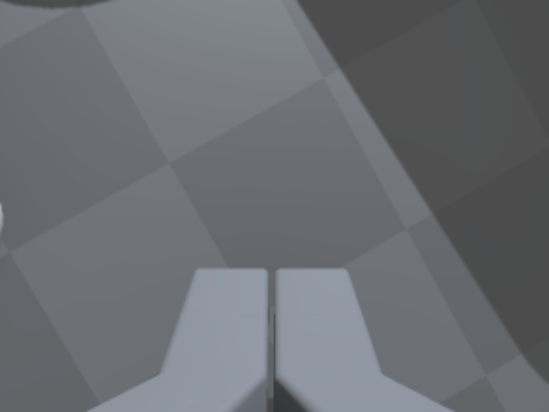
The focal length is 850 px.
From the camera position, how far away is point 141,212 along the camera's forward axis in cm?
13.0

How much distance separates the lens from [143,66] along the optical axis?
0.13m

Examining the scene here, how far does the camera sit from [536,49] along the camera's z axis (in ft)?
0.44

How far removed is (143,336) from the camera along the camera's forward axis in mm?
131

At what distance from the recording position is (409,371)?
13.5 cm

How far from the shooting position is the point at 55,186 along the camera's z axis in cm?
12.8

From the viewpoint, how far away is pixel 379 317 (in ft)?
0.44
